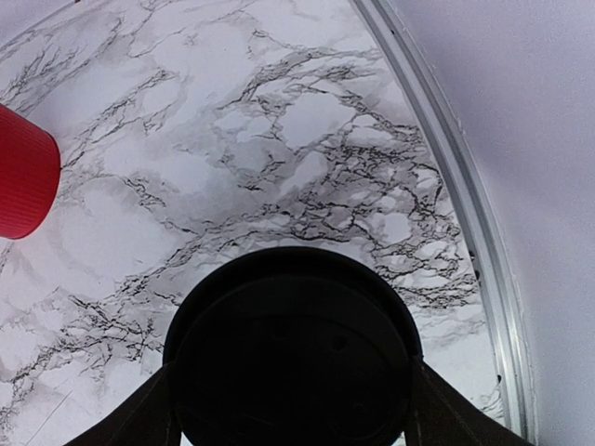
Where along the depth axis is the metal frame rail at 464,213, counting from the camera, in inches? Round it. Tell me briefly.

Maybe 9 in.

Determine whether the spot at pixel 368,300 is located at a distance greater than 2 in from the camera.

yes

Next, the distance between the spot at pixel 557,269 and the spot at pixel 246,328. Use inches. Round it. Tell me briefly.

roughly 9 in

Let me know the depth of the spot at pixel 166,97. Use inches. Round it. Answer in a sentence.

It's about 9 in away.

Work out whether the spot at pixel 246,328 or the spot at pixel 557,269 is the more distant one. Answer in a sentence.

The spot at pixel 557,269 is the farther one.

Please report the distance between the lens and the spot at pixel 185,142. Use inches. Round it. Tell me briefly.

Approximately 9 in.

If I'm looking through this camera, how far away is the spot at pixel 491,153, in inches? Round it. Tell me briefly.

Maybe 9 in.

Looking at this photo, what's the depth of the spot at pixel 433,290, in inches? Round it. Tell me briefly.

Looks like 8 in.

